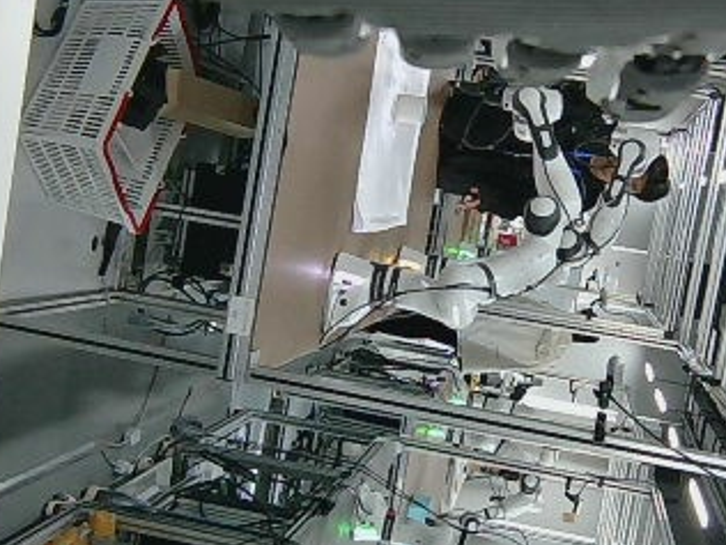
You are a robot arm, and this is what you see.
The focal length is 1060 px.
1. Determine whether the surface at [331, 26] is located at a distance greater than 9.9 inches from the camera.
No.
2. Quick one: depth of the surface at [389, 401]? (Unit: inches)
90.7
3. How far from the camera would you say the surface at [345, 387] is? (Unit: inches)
89.9
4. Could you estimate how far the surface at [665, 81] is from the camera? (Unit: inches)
7.8
